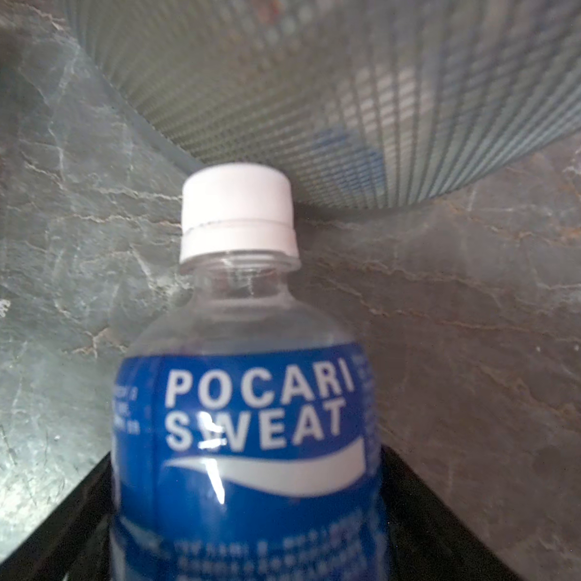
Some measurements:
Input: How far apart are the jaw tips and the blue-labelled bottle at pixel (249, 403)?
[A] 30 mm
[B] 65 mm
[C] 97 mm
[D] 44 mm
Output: D
